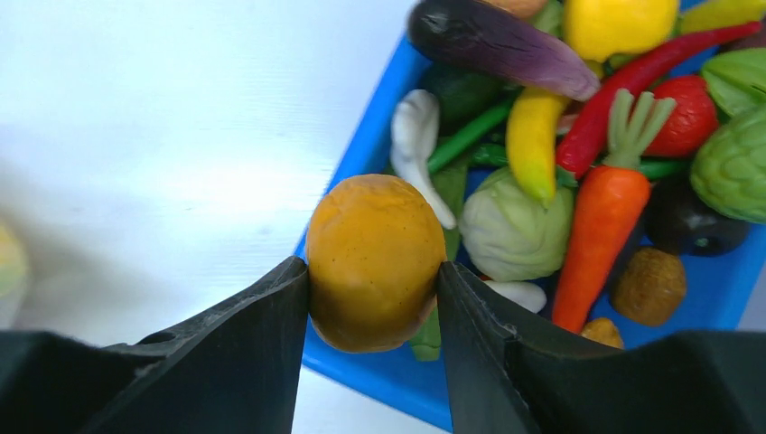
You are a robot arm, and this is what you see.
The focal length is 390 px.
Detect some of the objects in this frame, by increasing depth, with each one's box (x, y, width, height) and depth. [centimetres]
- green artichoke: [690, 105, 76, 119]; 22.6 cm
- purple eggplant: [407, 0, 193, 101]; 23.6 cm
- red tomato: [644, 75, 75, 82]; 25.5 cm
- orange carrot: [552, 90, 124, 244]; 25.9 cm
- red chili pepper: [556, 22, 205, 157]; 27.1 cm
- yellow bell pepper: [506, 61, 98, 147]; 27.8 cm
- green cabbage: [459, 167, 115, 115]; 28.1 cm
- blue tray: [303, 38, 463, 393]; 28.3 cm
- brown potato: [610, 247, 77, 79]; 29.4 cm

